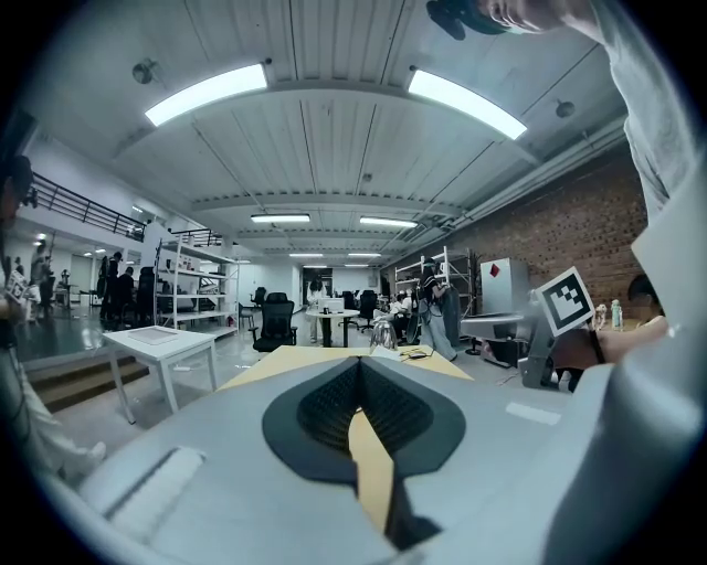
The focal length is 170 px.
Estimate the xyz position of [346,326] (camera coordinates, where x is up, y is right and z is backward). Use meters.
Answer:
(-0.864, -0.151, -2.975)

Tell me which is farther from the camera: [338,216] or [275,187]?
[338,216]

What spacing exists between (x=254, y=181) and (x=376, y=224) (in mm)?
2919

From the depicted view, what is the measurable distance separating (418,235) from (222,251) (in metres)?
5.225

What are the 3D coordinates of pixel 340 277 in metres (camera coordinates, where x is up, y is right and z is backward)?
(0.047, -0.457, -5.499)

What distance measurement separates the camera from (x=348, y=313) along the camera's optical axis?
2833mm

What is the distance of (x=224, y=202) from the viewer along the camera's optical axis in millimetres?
2553

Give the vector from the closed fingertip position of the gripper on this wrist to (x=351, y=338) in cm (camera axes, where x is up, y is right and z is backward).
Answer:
(-137.0, -7.3, -374.5)

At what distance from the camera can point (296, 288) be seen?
17.235 feet

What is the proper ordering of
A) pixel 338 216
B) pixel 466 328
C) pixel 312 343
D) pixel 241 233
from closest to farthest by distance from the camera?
pixel 466 328 → pixel 312 343 → pixel 338 216 → pixel 241 233

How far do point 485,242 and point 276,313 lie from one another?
3.897 metres

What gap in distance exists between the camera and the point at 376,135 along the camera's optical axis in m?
1.559

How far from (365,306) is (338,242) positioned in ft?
6.970

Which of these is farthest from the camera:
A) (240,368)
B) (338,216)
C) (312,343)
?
(338,216)

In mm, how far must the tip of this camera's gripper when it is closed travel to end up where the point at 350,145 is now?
2330

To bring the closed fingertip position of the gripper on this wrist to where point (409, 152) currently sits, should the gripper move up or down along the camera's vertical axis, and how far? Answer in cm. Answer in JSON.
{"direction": "up", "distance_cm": 169.4}

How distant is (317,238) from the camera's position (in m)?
4.656

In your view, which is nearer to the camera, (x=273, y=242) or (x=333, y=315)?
(x=333, y=315)

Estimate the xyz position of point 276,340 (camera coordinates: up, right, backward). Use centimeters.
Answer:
(-86.6, -109.1, -213.8)

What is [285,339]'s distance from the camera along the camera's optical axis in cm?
220.9

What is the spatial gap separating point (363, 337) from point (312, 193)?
3310 millimetres

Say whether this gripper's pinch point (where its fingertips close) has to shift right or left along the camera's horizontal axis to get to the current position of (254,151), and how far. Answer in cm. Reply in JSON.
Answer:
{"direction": "left", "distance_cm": 129.1}

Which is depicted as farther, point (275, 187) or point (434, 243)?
point (434, 243)

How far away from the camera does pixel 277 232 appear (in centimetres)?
441.1

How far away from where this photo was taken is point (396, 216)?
12.171ft

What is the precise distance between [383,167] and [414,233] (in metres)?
2.323

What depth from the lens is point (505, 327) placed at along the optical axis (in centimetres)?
17.2
